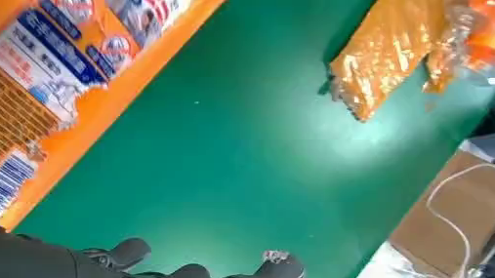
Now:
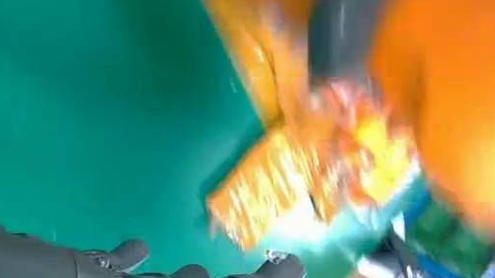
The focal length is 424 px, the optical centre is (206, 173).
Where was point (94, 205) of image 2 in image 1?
[231, 69]
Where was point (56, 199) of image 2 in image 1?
[199, 62]
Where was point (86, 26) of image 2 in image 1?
out of view
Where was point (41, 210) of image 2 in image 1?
[187, 74]
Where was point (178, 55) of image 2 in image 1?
out of view
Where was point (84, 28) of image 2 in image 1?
out of view
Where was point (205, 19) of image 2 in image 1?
out of view
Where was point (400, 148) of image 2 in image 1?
out of view
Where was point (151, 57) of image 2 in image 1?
out of view
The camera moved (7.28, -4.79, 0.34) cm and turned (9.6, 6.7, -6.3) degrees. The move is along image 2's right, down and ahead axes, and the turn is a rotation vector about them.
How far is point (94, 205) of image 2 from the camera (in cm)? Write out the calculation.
Match in image 1: (231, 69)
Lens distortion: small
Corrected for the turn = (231, 69) rotated by (-9.6, -6.7, 6.3) degrees = (188, 143)
Shift in x = 188 − 94 = 94 px
Pixels from centre = 188 − 206 = -18 px
Depth = (focal length × move right − pixels from centre × move ahead) / shift = (424 × 7.28 − (-18) × 0.34) / 94 = (3086.72 − (-6.12)) / 94 = 3092.84 / 94 = 32.9 cm
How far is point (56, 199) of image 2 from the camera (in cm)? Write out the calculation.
Match in image 1: (199, 62)
Lens distortion: small
Corrected for the turn = (199, 62) rotated by (-9.6, -6.7, 6.3) degrees = (158, 132)
Shift in x = 158 − 56 = 102 px
Pixels from centre = 158 − 206 = -48 px
Depth = (focal length × move right − pixels from centre × move ahead) / shift = (424 × 7.28 − (-48) × 0.34) / 102 = (3086.72 − (-16.32)) / 102 = 3103.04 / 102 = 30.4 cm
